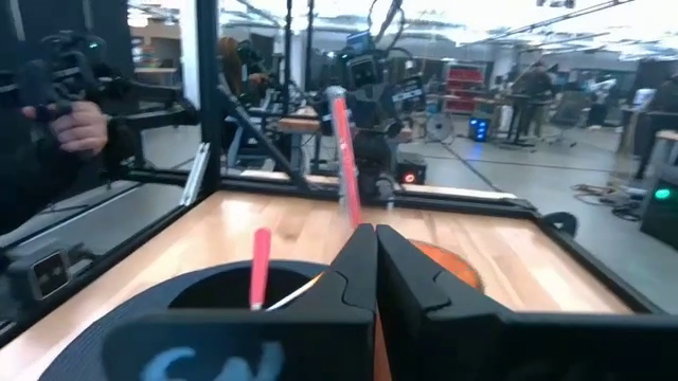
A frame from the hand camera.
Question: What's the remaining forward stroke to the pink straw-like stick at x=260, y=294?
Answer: about 0.194 metres

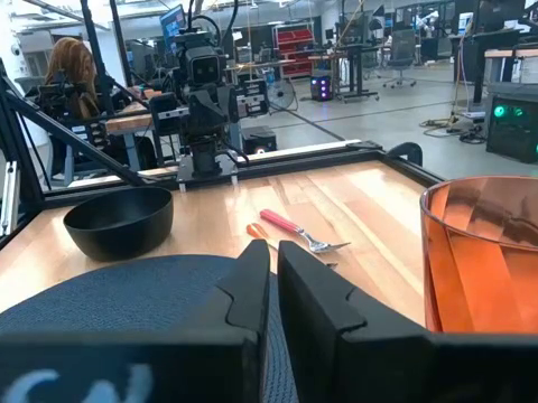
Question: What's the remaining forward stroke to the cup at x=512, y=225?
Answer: about 0.101 metres

